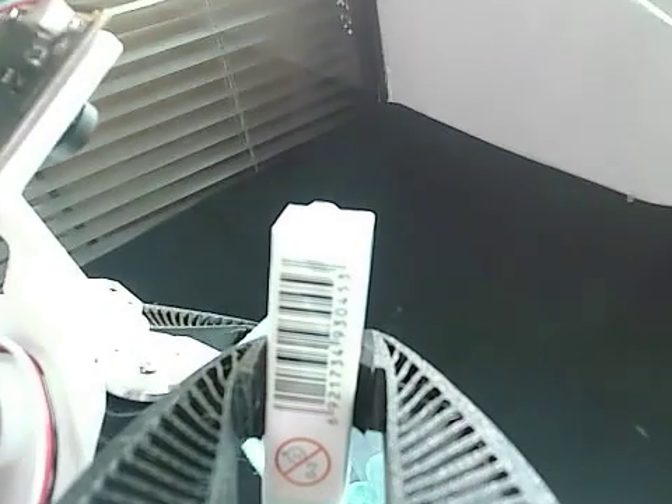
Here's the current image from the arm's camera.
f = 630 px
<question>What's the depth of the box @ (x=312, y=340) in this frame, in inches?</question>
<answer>4.7 inches</answer>
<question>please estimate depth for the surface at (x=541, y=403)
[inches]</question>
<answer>17.2 inches</answer>
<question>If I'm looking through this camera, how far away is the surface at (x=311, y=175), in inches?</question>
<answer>29.1 inches</answer>
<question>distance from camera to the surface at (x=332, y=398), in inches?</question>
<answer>4.8 inches</answer>
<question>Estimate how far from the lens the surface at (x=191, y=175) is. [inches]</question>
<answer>28.9 inches</answer>
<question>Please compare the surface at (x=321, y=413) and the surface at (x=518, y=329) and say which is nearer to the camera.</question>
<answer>the surface at (x=321, y=413)</answer>
